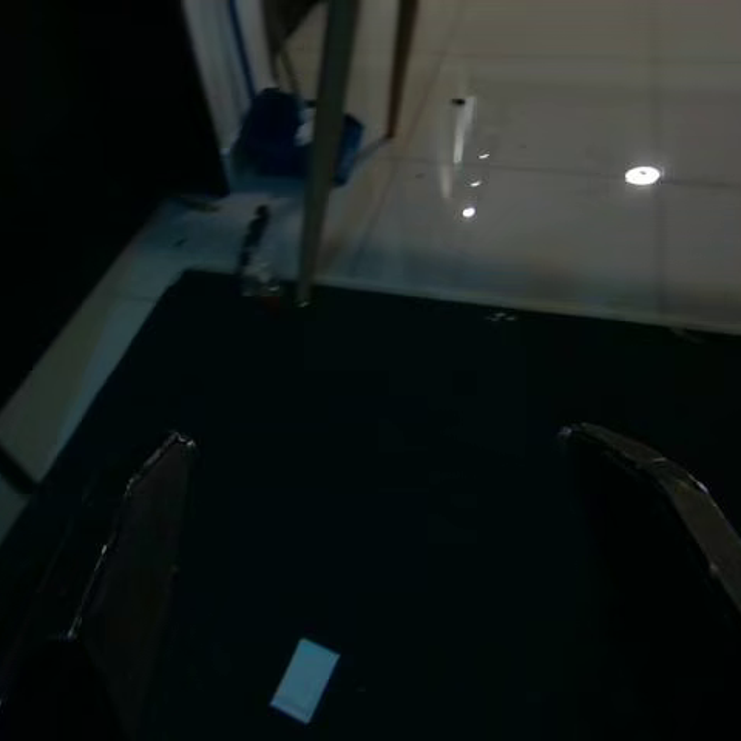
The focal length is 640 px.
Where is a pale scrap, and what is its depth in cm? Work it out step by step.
Location: (306, 681)
Edges: (285, 672), (324, 690)
Span in the image = sqrt((324 - 285)**2 + (690 - 672)**2) = 43 px
Physical span ~ 5.3 cm
Depth = focal length * physical span / span in the image = 640 * 5.3 / 43 = 78.9 cm
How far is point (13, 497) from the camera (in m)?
0.957
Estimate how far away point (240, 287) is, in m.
1.240
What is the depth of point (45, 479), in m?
0.999
